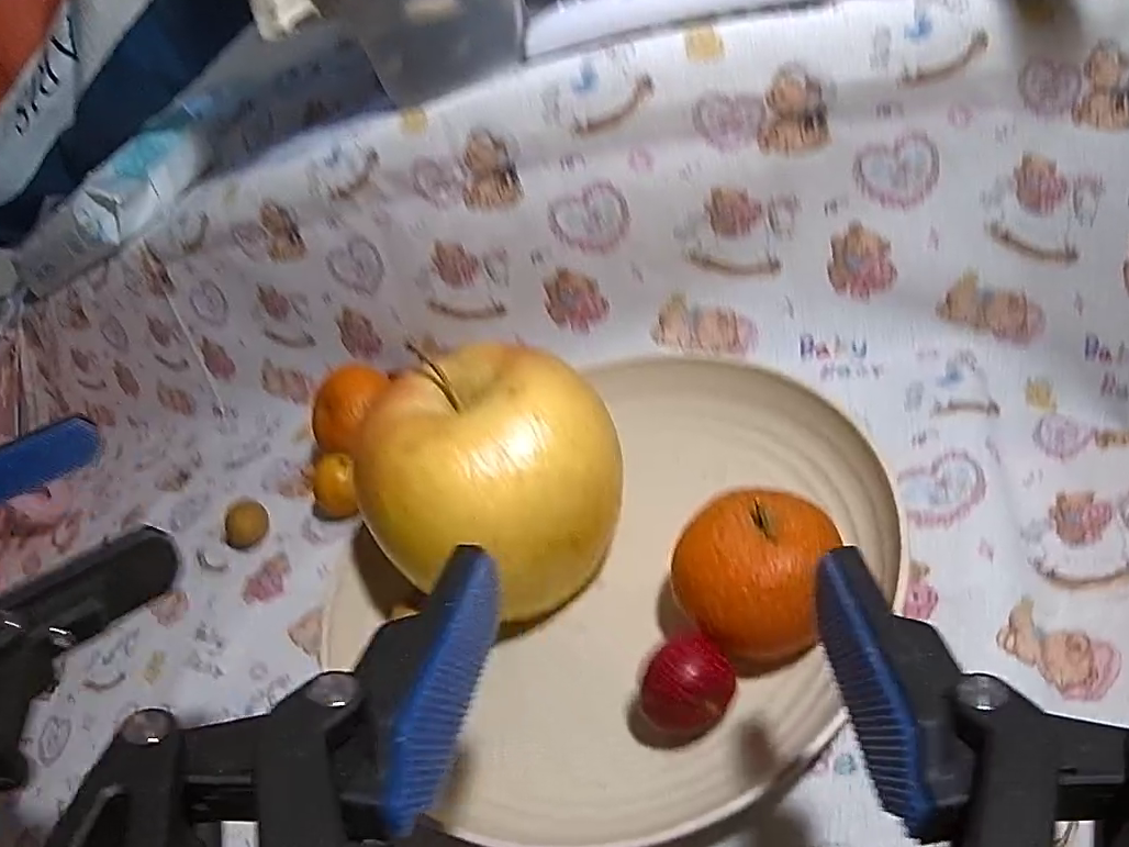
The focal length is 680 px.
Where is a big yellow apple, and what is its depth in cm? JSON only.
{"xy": [490, 443], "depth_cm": 18.2}
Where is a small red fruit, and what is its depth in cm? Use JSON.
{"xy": [691, 681], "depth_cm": 15.6}
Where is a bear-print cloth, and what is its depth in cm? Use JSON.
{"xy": [996, 220], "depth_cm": 24.8}
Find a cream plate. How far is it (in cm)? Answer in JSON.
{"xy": [557, 776], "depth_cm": 16.7}
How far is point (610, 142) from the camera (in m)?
0.26
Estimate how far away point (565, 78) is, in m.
0.25
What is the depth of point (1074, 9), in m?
0.19
